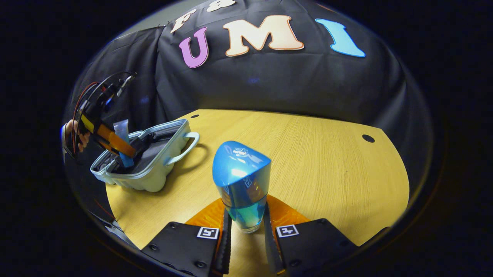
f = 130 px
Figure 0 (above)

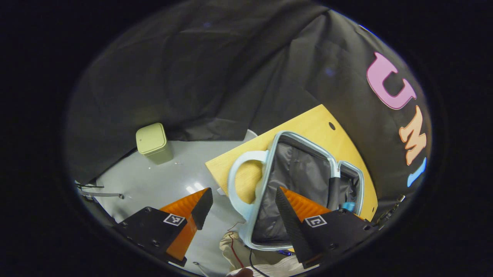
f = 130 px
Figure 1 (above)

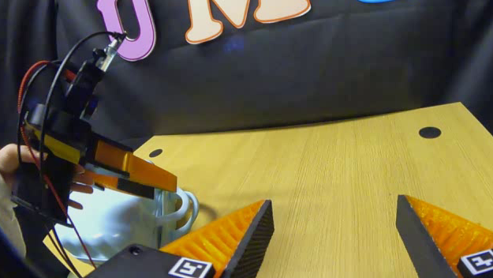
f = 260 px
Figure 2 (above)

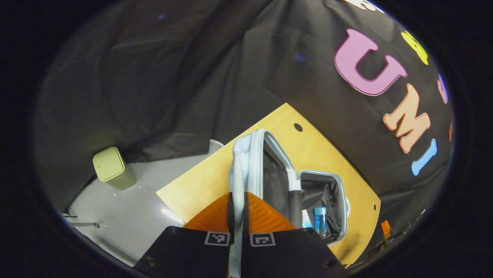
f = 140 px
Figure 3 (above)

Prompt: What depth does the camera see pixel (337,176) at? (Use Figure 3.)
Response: I'd say 42.8 cm.

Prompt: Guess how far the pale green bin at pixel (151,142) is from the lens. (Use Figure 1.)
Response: Maybe 54.0 cm.

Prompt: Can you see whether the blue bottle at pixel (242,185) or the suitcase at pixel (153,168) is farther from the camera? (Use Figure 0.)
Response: The suitcase lies farther out.

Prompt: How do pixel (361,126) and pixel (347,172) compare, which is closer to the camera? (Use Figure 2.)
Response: Going with pixel (347,172).

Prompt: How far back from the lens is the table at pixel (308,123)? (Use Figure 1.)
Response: Its depth is about 45.9 cm.

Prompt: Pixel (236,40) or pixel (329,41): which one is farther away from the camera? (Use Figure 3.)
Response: Probably pixel (236,40).

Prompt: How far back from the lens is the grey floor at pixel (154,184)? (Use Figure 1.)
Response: Maybe 63.5 cm.

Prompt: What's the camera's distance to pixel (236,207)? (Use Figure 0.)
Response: About 7.8 cm.

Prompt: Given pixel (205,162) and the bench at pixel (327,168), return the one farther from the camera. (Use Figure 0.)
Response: Pixel (205,162) is the more distant one.

